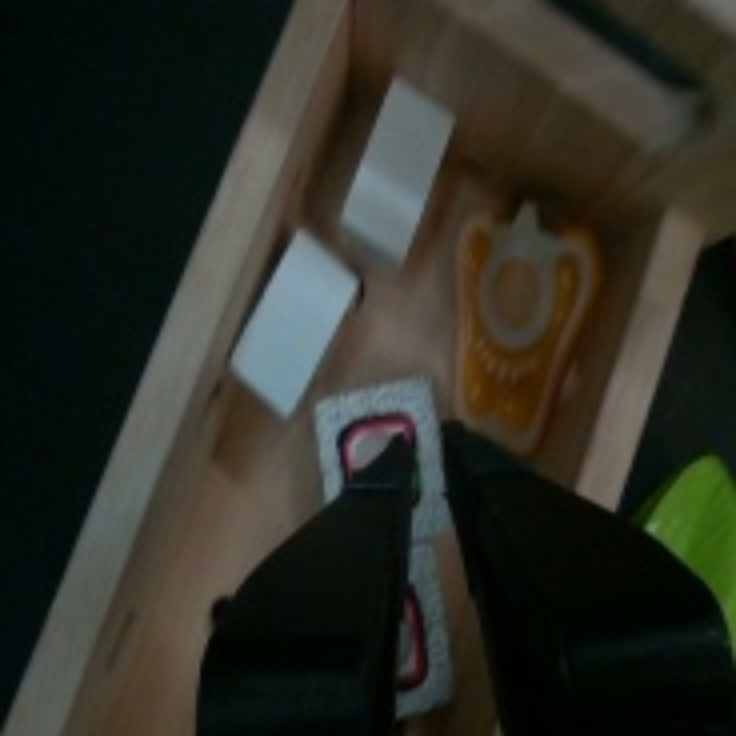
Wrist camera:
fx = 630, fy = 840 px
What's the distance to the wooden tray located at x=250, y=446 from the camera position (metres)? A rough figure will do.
About 0.22 metres from the camera.

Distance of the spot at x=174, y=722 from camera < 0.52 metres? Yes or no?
Yes.

